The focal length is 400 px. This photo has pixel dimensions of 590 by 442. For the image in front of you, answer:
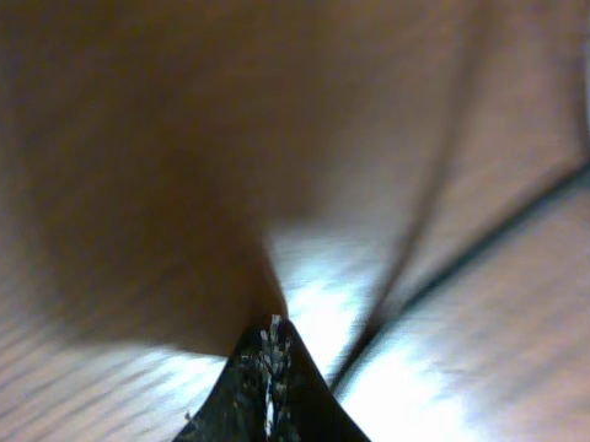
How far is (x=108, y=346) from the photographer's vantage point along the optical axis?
9.4 cm

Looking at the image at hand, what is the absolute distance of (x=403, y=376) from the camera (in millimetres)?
114

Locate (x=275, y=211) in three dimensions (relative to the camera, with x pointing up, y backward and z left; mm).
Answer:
(2, -91, 5)

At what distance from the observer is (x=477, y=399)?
0.122 m

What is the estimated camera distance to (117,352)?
0.095m

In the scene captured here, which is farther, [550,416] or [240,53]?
[550,416]

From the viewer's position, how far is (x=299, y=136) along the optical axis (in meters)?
0.086

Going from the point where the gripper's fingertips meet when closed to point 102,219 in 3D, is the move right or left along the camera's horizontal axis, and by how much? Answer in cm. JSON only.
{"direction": "left", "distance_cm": 3.3}

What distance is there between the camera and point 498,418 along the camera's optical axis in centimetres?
12.7

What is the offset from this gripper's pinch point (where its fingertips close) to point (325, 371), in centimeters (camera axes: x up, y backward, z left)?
(-0.6, -1.3, -1.7)

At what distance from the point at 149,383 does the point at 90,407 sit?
0.056 feet

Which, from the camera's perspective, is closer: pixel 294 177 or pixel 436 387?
pixel 294 177

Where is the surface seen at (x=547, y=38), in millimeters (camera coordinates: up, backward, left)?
(39, -90, -54)

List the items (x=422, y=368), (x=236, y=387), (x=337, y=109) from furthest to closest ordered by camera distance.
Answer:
(x=422, y=368)
(x=337, y=109)
(x=236, y=387)

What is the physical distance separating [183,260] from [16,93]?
4.8 centimetres

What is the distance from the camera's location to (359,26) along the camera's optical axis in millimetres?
81

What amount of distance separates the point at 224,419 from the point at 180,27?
6.9cm

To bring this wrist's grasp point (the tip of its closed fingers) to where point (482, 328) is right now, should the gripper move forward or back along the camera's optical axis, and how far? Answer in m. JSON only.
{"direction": "forward", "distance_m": 0.020}

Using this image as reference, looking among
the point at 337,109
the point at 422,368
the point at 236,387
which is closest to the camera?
the point at 236,387

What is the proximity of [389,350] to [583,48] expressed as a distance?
0.084m

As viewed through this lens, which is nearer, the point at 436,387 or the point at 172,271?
the point at 172,271

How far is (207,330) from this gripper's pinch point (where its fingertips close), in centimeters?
1.5

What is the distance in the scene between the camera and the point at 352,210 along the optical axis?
95 mm

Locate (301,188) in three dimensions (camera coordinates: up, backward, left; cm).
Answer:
(0.7, -9.0, -0.1)

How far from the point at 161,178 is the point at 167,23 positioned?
3.0 centimetres

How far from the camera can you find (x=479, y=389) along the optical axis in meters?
0.121

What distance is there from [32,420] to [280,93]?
103 mm
